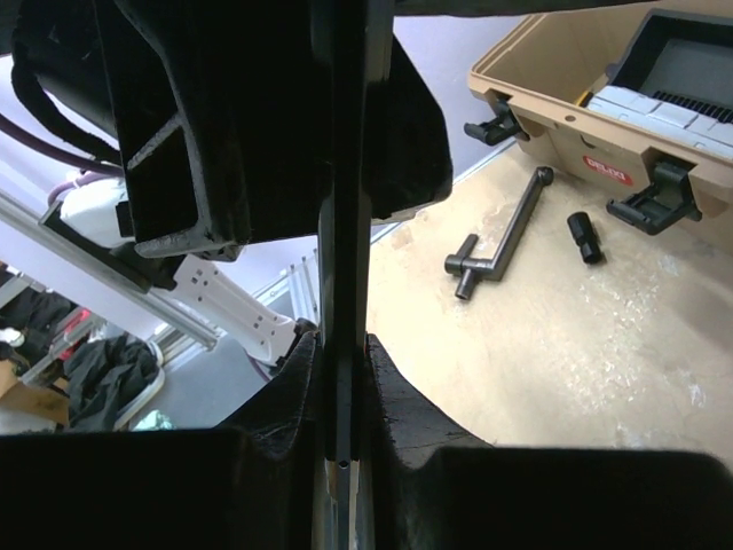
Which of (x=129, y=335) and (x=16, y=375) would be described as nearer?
(x=129, y=335)

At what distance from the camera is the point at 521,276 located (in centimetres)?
68.6

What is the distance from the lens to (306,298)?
917 mm

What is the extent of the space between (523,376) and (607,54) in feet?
1.687

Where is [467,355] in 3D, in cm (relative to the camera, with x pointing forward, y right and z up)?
(66.5, 13.4, -10.8)

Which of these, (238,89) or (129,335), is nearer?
(238,89)

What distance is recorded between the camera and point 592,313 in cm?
59.9

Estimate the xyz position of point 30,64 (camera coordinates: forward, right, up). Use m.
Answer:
(0.194, -0.135, 0.084)

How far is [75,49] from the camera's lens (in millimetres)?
192

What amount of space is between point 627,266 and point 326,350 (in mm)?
589

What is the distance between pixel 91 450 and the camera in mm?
33

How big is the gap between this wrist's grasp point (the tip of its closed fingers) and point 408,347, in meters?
0.592

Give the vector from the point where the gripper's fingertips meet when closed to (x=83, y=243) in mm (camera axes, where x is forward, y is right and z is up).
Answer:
(305, -258, 58)

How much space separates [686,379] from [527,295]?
0.687ft

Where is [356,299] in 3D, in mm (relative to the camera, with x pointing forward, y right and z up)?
(105, -2, -5)

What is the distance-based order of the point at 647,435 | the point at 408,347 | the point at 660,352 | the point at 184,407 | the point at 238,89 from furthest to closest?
1. the point at 184,407
2. the point at 408,347
3. the point at 660,352
4. the point at 647,435
5. the point at 238,89

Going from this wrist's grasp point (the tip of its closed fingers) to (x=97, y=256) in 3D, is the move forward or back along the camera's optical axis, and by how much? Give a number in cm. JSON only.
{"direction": "forward", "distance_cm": 31.8}

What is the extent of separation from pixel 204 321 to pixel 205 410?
204 mm

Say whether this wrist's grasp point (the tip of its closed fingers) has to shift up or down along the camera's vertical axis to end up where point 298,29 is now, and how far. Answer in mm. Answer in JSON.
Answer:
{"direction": "up", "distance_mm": 93}

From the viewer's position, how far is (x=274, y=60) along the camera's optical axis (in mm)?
131

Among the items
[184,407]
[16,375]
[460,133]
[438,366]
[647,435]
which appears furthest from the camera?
[16,375]

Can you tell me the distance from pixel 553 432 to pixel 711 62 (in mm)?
474

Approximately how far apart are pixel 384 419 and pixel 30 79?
209mm

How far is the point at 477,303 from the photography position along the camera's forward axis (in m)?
0.706

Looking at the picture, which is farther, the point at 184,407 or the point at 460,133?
the point at 184,407

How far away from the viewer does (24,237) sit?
2.971 ft

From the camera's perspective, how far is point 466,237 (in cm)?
78.2
